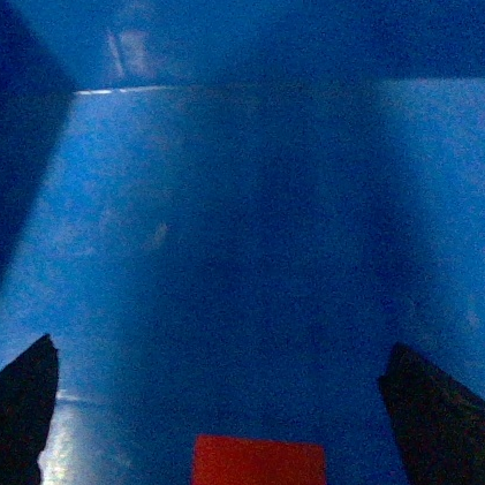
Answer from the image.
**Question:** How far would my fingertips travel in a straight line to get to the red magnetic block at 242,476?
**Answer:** 3.6 cm

